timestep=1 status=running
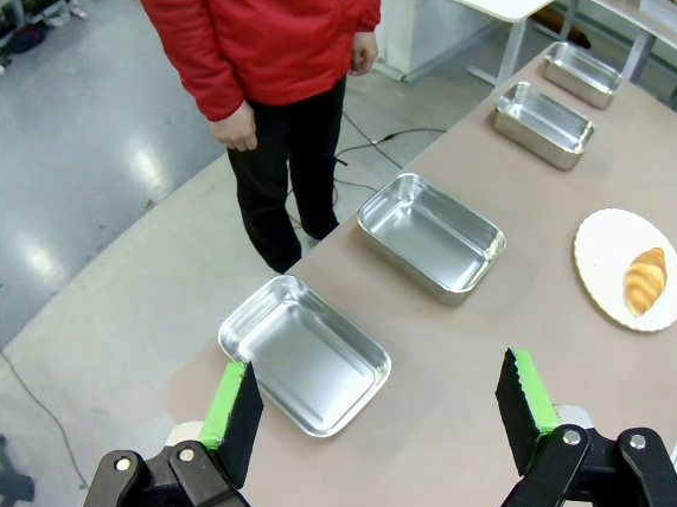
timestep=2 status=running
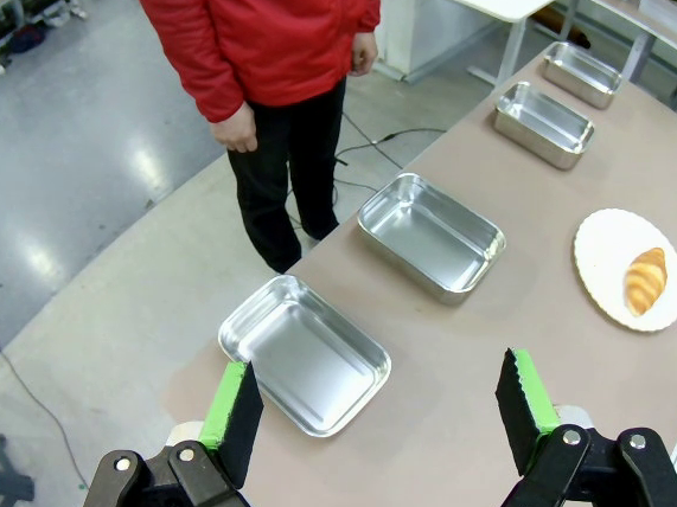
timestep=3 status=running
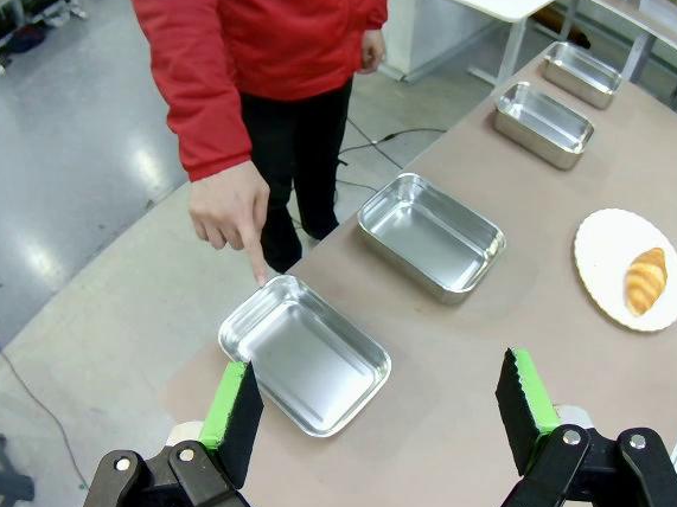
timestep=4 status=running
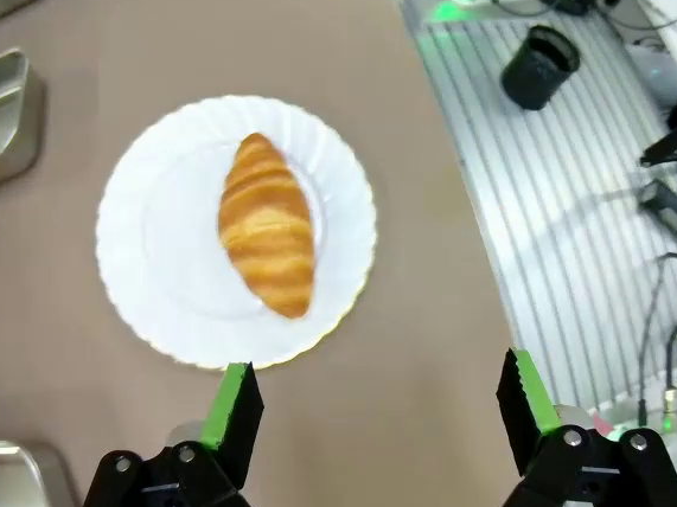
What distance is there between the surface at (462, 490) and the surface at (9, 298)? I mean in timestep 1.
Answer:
Best guess: 2011 millimeters.
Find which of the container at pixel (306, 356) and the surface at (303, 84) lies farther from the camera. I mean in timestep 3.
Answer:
The surface at (303, 84) lies farther out.
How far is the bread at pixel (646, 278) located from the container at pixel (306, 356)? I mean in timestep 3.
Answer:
Approximately 503 millimeters.
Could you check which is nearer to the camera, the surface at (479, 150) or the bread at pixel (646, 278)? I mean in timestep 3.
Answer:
The bread at pixel (646, 278) is closer to the camera.
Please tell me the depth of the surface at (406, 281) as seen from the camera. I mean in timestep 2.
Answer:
It's about 577 millimeters away.
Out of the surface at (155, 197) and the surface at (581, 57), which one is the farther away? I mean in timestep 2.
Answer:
Looks like the surface at (155, 197).
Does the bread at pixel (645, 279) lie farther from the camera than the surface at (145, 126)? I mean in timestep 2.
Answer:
no
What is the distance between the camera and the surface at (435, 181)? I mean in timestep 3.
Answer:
Maybe 673 millimeters.
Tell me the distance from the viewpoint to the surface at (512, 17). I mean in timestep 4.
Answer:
It's roughly 595 millimeters from the lens.
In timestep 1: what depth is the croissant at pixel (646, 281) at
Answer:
I'd estimate 522 millimeters.
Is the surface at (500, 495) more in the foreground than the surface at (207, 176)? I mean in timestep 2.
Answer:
yes
